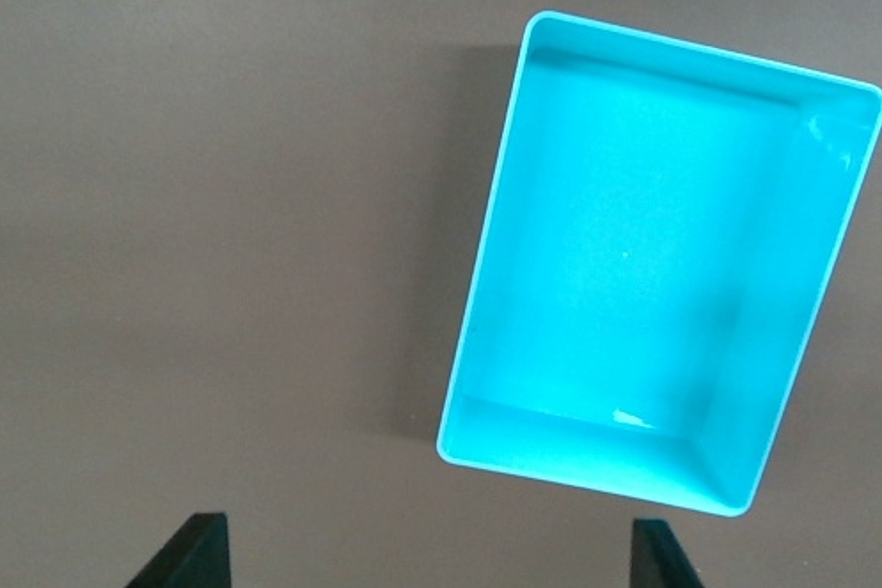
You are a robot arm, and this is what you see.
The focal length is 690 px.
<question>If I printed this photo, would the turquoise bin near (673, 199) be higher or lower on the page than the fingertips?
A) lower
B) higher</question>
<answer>B</answer>
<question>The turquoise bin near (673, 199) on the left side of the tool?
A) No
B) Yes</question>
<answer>A</answer>
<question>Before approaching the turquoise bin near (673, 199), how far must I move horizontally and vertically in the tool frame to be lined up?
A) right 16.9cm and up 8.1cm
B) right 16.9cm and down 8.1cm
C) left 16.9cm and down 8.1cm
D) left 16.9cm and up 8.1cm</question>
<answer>A</answer>
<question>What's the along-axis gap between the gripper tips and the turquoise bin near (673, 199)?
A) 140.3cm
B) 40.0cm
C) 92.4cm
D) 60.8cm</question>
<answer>B</answer>
